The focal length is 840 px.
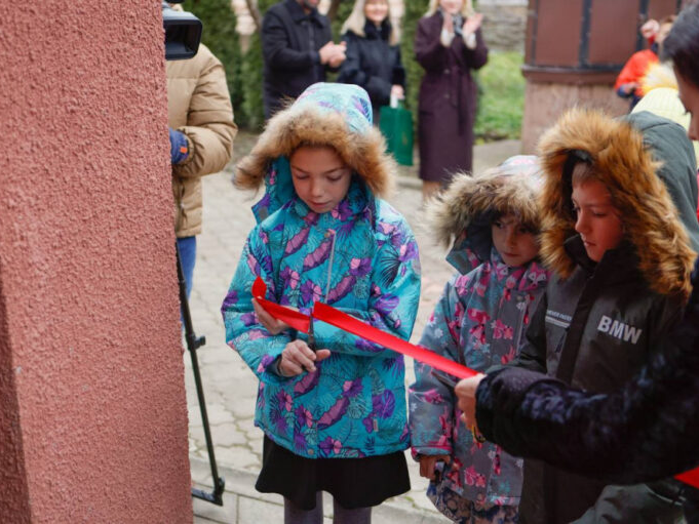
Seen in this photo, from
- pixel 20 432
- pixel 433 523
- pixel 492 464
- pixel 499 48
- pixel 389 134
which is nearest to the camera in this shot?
pixel 20 432

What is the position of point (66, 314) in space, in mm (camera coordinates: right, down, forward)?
(-656, 121, 1946)

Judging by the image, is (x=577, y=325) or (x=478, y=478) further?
(x=478, y=478)

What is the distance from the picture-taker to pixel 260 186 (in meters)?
2.73

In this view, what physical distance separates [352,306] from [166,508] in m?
0.81

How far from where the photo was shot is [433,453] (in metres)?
2.55

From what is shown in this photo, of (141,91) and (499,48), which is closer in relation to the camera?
(141,91)

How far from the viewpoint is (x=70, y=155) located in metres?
1.89

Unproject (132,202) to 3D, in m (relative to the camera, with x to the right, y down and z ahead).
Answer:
(-0.55, -0.15, 2.14)

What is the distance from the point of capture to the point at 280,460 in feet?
8.58

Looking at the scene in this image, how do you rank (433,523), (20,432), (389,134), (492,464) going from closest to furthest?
1. (20,432)
2. (492,464)
3. (433,523)
4. (389,134)

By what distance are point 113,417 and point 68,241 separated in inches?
20.3

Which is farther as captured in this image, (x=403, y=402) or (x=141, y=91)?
(x=403, y=402)

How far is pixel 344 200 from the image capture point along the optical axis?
2588 millimetres

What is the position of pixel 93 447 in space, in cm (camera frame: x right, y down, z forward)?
(-64, 47, 211)

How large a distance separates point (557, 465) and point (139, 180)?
1.24m

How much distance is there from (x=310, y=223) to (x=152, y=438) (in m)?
0.78

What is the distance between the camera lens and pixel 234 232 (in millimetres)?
7946

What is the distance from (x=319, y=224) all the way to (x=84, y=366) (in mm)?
842

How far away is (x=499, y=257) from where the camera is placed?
2.60m

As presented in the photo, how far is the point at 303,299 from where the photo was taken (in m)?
2.54

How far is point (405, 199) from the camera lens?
9015 mm

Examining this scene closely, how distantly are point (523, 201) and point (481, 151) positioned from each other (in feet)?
31.2
